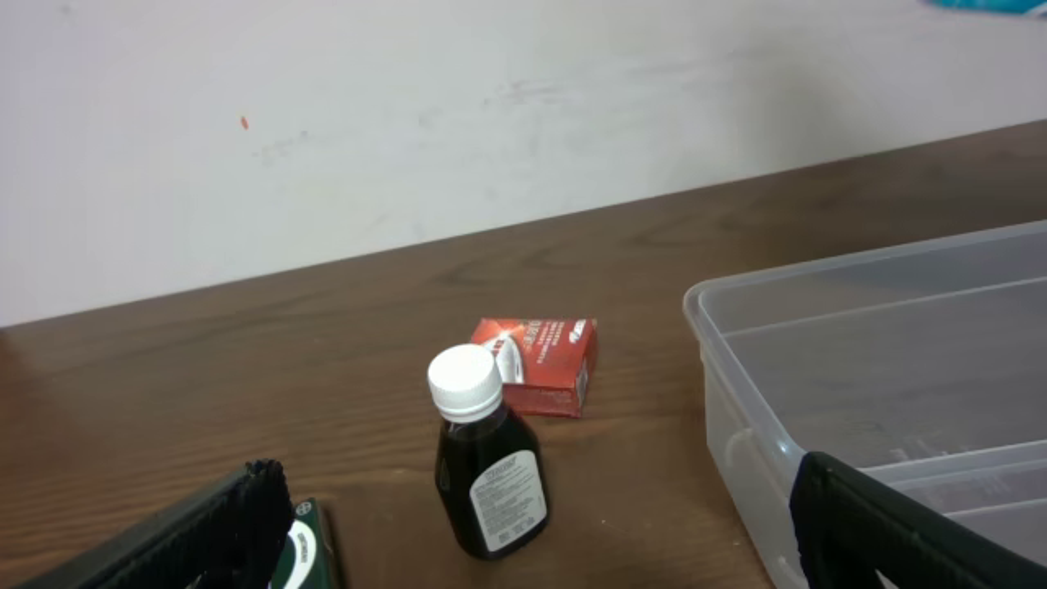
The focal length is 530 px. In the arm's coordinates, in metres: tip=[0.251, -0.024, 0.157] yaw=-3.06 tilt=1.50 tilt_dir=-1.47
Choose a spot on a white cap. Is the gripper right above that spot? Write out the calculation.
White cap: at (463, 370)
Spot straight below the gripper: below the picture
Offset right in the picture ≈ -0.034 m
Offset up in the picture ≈ 0.110 m
Picture right, in the arm's axes = (cos(yaw), sin(yaw)) = (cos(-3.06), sin(-3.06)) = (-0.997, -0.082)
Picture up, in the arm's axes = (-sin(yaw), cos(yaw)) = (0.082, -0.997)
Move = offset right * picture right + offset up * picture up = -0.034 * (-0.997, -0.082) + 0.110 * (0.082, -0.997) = (0.043, -0.107) m
Target = tip + move = (0.251, -0.024) + (0.043, -0.107) = (0.294, -0.131) m
Length of the move = sqrt(0.043^2 + (-0.107)^2) = 0.115 m
Lined up (within 0.02 m)? 0.115 >= 0.02, so no
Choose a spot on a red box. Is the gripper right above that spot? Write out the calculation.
Red box: at (543, 349)
Spot straight below the gripper: below the picture
Offset right in the picture ≈ -0.008 m
Offset up in the picture ≈ 0.219 m
Picture right, in the arm's axes = (cos(yaw), sin(yaw)) = (cos(-3.06), sin(-3.06)) = (-0.997, -0.082)
Picture up, in the arm's axes = (-sin(yaw), cos(yaw)) = (0.082, -0.997)
Move = offset right * picture right + offset up * picture up = -0.008 * (-0.997, -0.082) + 0.219 * (0.082, -0.997) = (0.026, -0.218) m
Target = tip + move = (0.251, -0.024) + (0.026, -0.218) = (0.277, -0.242) m
Length of the move = sqrt(0.026^2 + (-0.218)^2) = 0.220 m
Lined up (within 0.02 m)? 0.220 >= 0.02, so no
